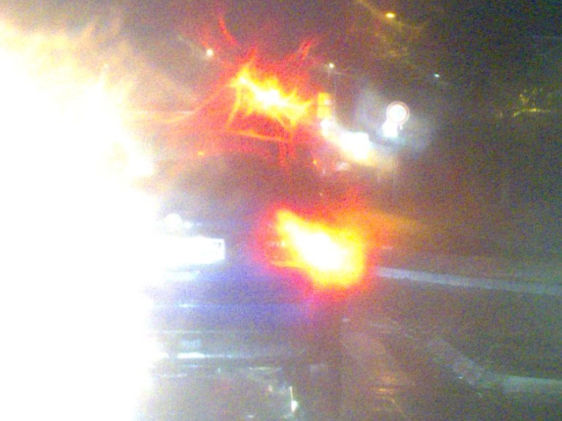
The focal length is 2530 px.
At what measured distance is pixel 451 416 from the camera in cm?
1213

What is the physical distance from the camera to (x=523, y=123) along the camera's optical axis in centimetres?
6556

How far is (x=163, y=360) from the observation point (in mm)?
12343

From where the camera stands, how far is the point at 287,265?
40.6ft

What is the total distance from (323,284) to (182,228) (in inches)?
29.2

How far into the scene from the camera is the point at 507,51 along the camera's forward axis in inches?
2583

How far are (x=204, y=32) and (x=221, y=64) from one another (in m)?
0.19

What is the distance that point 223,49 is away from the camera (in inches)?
485

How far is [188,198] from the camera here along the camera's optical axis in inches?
485

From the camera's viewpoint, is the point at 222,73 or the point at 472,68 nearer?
the point at 222,73

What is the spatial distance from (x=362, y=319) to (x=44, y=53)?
6.64 feet

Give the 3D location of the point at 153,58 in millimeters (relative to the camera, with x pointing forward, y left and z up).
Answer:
(12342, 625, 739)

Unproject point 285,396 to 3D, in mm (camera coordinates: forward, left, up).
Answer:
(12400, -21, -906)

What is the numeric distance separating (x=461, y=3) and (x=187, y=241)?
176ft

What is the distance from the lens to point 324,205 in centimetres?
1241

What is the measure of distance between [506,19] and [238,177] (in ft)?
176

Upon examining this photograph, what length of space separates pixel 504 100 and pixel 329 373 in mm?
53601

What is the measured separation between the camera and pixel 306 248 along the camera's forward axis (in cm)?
1239

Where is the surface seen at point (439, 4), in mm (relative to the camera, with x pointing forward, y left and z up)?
(65560, -4112, 5309)

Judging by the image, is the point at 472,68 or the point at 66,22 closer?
the point at 66,22

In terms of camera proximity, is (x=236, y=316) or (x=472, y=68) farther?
(x=472, y=68)
